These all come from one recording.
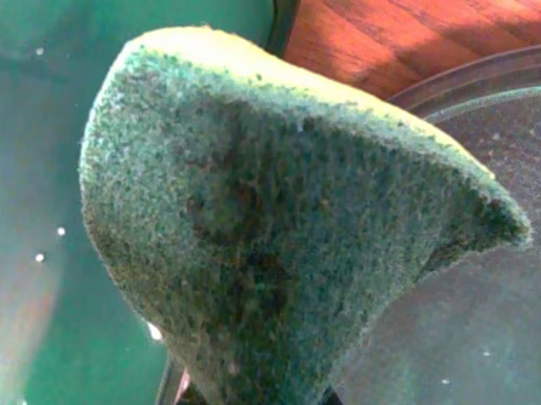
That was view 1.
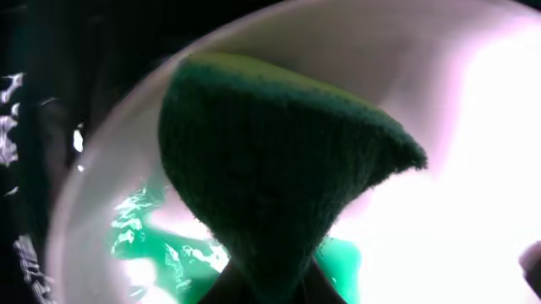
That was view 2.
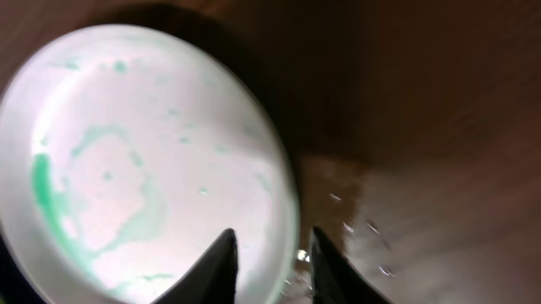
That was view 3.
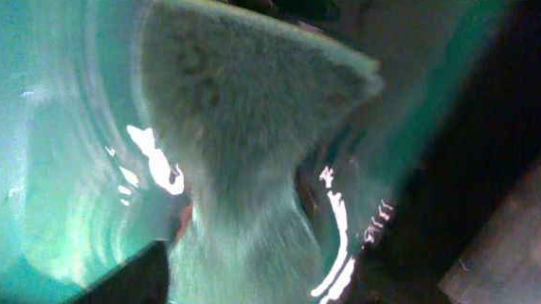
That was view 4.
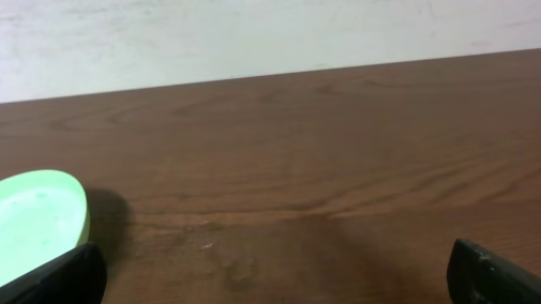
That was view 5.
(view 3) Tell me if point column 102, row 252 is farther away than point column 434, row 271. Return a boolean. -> true
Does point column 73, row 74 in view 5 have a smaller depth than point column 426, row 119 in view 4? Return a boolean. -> false
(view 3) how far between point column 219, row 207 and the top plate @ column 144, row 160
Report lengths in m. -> 0.052m
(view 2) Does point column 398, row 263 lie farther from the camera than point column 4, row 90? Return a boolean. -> true
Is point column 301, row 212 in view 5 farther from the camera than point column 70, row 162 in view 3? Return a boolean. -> true
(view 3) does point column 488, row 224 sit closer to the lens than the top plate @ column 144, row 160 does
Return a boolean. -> true
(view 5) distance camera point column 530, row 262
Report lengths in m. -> 0.272m
